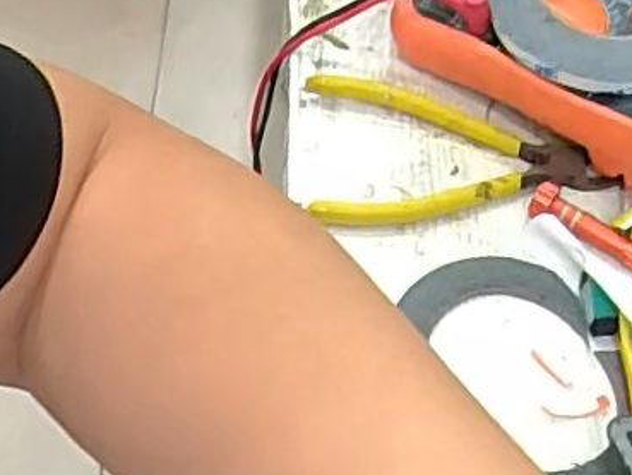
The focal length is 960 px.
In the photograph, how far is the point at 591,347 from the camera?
39.9 centimetres

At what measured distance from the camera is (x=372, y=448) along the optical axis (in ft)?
0.777

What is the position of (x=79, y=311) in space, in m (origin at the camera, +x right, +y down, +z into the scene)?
(-0.067, 0.021, 0.287)

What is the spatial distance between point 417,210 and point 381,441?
0.686ft

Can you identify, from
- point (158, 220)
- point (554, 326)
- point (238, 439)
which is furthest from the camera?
point (554, 326)

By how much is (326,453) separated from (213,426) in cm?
3.5

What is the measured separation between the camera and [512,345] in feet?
1.307

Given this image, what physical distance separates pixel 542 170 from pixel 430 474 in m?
0.253

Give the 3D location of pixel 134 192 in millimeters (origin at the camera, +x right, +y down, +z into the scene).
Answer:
(-53, -13, 293)

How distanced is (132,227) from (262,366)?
6.2cm

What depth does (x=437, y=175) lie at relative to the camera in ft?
1.512

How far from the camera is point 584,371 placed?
0.393m

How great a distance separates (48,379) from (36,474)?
165 mm

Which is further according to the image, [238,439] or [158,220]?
[158,220]

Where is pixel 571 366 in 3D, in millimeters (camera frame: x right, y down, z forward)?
(107, 54, 392)

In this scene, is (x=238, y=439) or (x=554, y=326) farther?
(x=554, y=326)

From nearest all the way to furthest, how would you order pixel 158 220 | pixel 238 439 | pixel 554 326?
pixel 238 439 → pixel 158 220 → pixel 554 326

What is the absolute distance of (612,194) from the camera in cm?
46.1

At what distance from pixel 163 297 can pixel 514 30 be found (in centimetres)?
25.2

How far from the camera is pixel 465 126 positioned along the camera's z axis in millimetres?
473

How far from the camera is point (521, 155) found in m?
0.467

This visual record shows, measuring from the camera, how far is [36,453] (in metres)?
0.444
